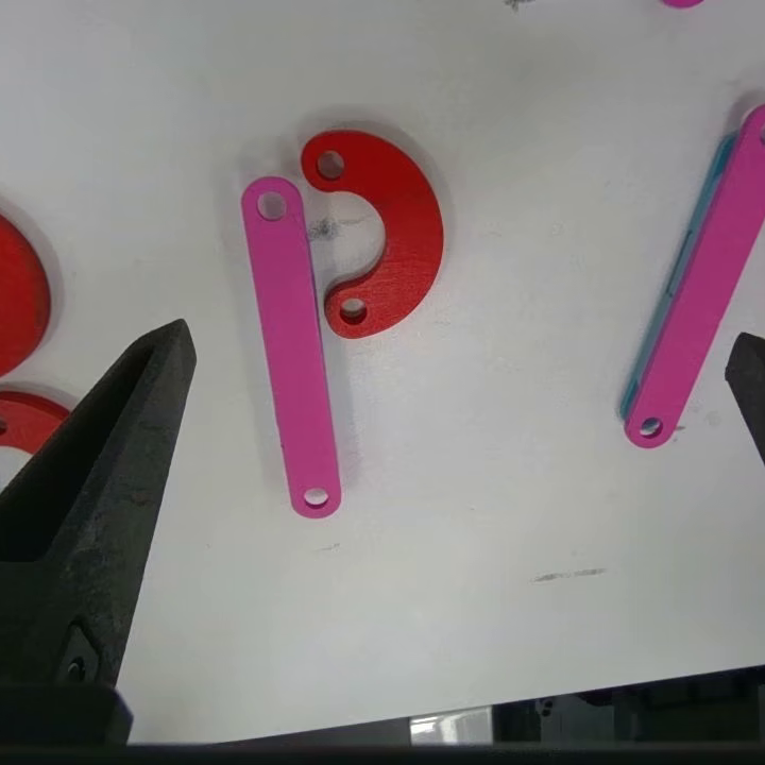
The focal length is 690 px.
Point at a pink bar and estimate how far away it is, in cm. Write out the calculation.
Position in the image: (291, 344)
Opposite edges: (268, 179), (321, 518)
Apparent size = √((321 − 268)² + (518 − 179)²) = 343 px
True size ≈ 12.9 cm
Distance = focal length × true size ÷ apparent size = 690 × 12.9 ÷ 343 = 26.0 cm
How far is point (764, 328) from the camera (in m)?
0.270
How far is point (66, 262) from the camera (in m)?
0.236
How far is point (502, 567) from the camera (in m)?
0.304
